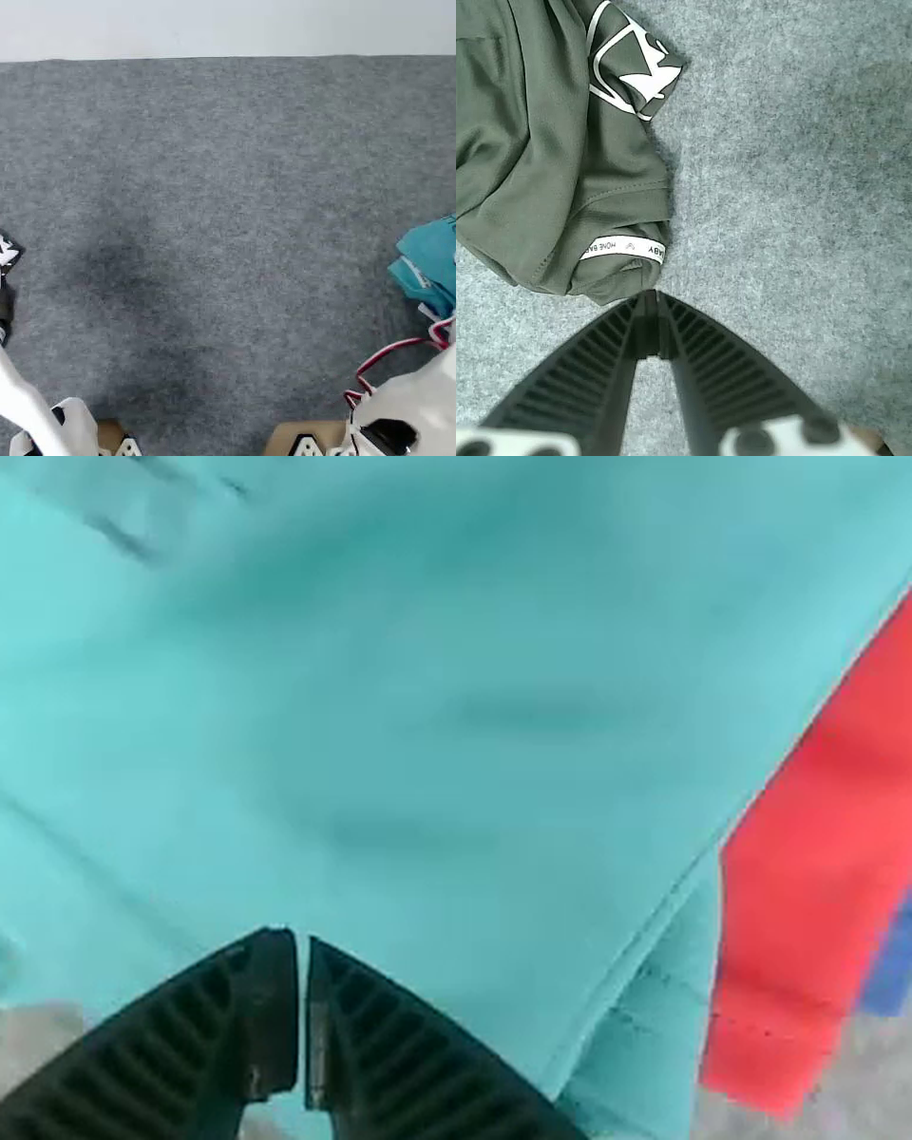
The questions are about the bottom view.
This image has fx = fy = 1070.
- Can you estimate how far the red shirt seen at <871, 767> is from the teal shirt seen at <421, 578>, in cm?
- 7.0 cm
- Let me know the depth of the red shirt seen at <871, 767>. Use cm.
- 15.9 cm
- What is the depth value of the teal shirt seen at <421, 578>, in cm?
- 14.7 cm
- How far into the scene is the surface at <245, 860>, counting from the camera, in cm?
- 15.3 cm
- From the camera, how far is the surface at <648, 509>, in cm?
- 14.3 cm
